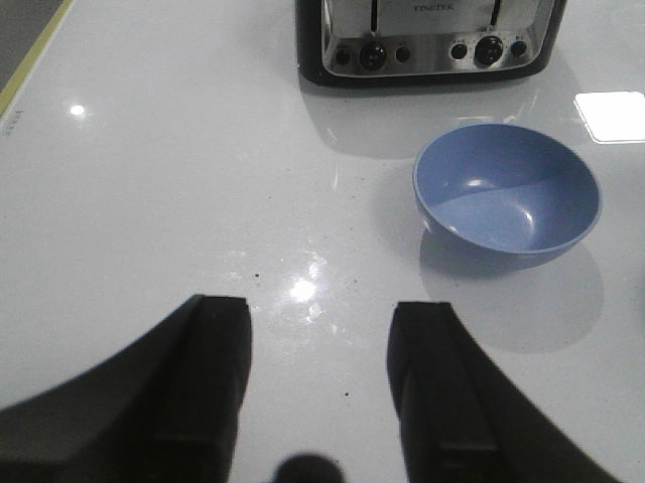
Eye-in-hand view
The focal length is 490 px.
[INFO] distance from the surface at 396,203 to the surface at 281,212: 10.2 centimetres
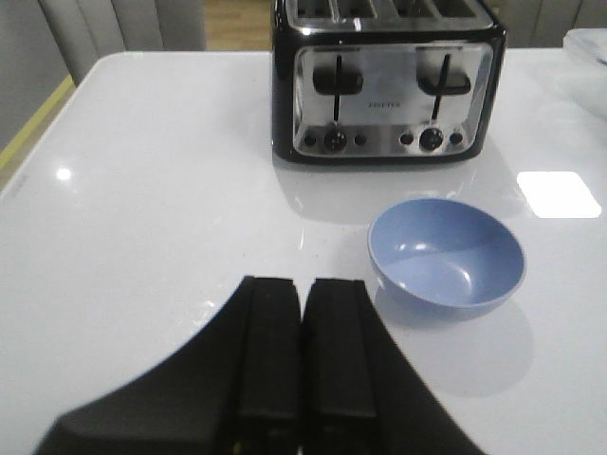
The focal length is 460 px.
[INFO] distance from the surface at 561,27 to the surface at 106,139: 152.0 centimetres
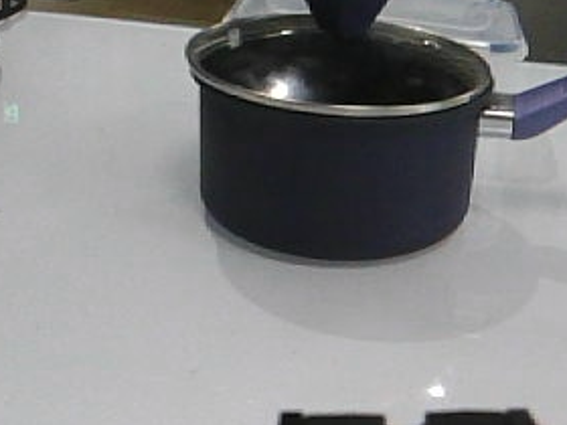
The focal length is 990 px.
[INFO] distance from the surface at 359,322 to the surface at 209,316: 7.2 centimetres
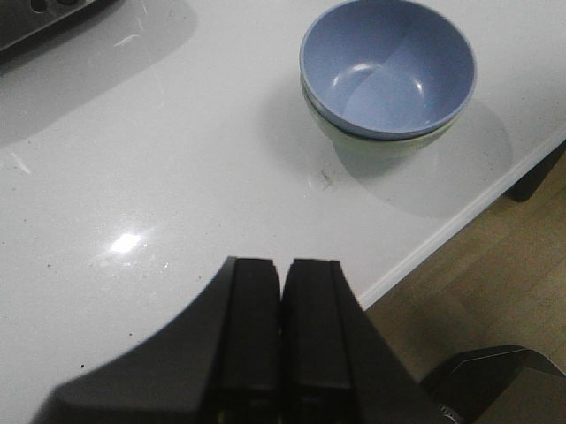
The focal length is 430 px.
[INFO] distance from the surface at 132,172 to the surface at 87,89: 11.9 centimetres
